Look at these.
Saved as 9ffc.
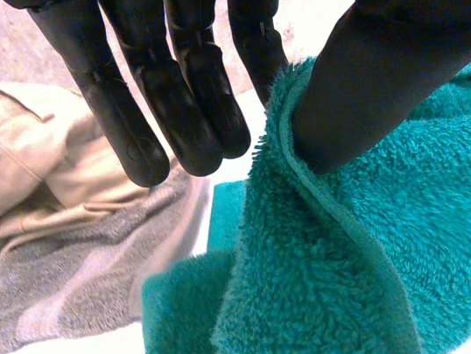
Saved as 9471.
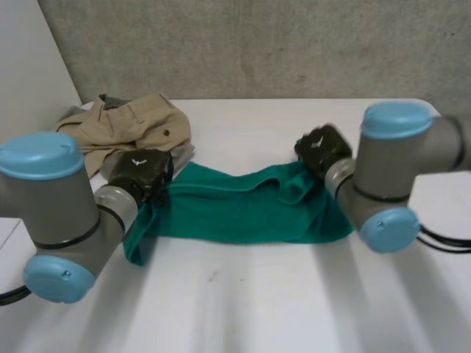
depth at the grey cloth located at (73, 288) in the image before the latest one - 24 centimeters
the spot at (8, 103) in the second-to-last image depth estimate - 26 centimeters
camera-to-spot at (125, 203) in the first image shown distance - 31 centimeters
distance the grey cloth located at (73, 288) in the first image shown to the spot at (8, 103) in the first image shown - 15 centimeters
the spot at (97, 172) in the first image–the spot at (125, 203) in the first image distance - 4 centimeters
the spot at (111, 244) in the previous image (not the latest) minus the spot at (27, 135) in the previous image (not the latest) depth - 5 centimeters
